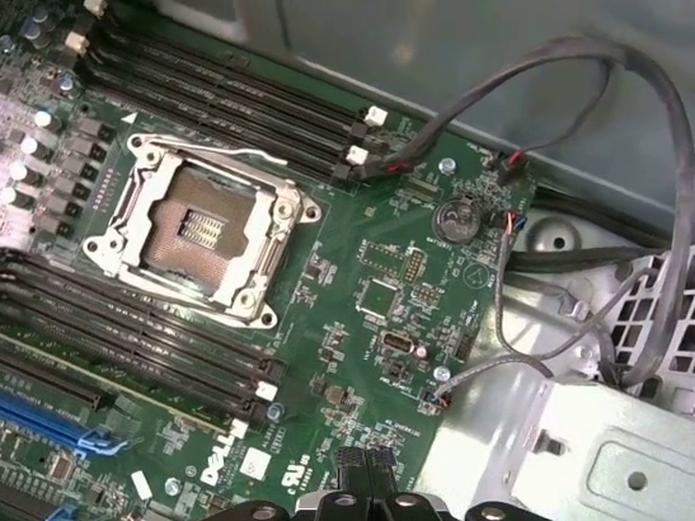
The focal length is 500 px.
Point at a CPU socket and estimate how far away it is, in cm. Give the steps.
Position in the image: (201, 225)
Edges: (125, 189), (281, 254)
Span in the image = √((281 − 125)² + (254 − 189)²) = 169 px
True span ≈ 8.3 cm
Depth = focal length × true span / span in the image = 500 × 8.3 / 169 = 24.6 cm
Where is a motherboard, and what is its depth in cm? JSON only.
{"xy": [181, 310], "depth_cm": 24.4}
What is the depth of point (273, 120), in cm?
24.5
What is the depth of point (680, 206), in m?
0.157
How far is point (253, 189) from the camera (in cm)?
24.3
